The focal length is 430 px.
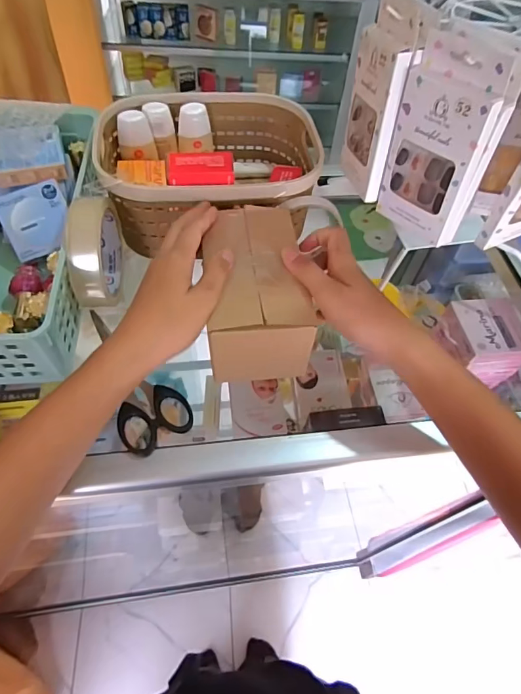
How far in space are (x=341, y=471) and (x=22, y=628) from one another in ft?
3.056

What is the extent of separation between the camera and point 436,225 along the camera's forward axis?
345 mm

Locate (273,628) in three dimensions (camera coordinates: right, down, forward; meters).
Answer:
(0.037, 0.734, 1.170)

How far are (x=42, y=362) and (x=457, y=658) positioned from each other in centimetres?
115.6

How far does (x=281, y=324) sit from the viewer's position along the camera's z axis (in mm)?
318

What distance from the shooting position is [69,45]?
44.60 inches

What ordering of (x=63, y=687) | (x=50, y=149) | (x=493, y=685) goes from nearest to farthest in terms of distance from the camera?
(x=50, y=149) → (x=493, y=685) → (x=63, y=687)

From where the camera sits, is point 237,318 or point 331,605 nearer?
point 237,318

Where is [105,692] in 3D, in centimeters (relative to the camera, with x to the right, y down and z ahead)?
(-37.7, 83.7, 110.2)

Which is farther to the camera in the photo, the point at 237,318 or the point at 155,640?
the point at 155,640

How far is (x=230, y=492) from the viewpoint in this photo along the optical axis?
129.5 centimetres

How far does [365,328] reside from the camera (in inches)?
12.41

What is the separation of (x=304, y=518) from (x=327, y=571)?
14.8 cm

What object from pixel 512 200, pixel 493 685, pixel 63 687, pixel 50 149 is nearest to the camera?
pixel 512 200

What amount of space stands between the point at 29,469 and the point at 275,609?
1127 millimetres

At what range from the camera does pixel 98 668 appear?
1.120 meters

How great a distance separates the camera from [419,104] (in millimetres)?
303

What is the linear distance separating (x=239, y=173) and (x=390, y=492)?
1029 mm

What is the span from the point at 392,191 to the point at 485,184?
83mm

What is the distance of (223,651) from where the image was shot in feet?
3.770

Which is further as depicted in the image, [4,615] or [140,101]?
[4,615]

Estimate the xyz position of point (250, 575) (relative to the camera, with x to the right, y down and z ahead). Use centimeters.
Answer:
(-2.5, 62.6, 122.9)

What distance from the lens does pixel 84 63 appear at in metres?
1.202
